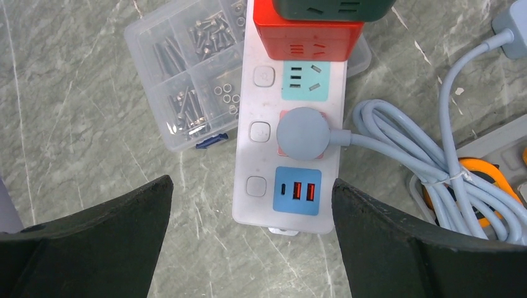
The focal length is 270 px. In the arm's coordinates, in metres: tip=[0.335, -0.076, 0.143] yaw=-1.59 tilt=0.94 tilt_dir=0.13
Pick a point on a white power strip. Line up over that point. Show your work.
White power strip: at (258, 209)
Where the gripper would land: (269, 176)
Gap right in the image ≈ -0.009 m
Gap up in the image ≈ -0.025 m
Image right, in the arm's axes = (cos(yaw), sin(yaw)) = (cos(-1.59), sin(-1.59)) = (-0.019, -1.000)
Image up, in the arm's axes = (-sin(yaw), cos(yaw)) = (1.000, -0.019)
Move = gap right · image right + gap up · image up = -0.009 · (-0.019, -1.000) + (-0.025) · (1.000, -0.019) = (-0.025, 0.009) m
Goal = tip + move = (0.335, -0.076) + (-0.025, 0.009) = (0.310, -0.067) m
Distance to move = √((-0.025)² + 0.009²) = 0.027 m
Already lined up (within 0.02 m)? 0.027 ≥ 0.02, so no
